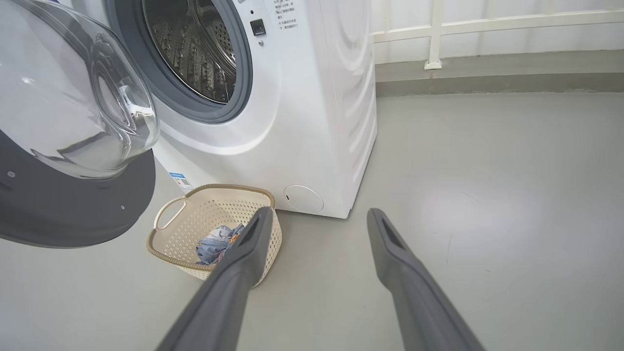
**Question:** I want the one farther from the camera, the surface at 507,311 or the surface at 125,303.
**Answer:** The surface at 125,303

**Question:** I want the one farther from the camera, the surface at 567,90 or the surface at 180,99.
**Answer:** The surface at 567,90

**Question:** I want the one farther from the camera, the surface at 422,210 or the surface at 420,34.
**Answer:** The surface at 420,34

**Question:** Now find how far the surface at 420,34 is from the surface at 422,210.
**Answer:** Approximately 806 mm

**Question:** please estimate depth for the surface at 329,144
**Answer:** Approximately 456 mm

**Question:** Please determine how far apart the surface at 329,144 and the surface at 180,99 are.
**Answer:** Approximately 379 mm

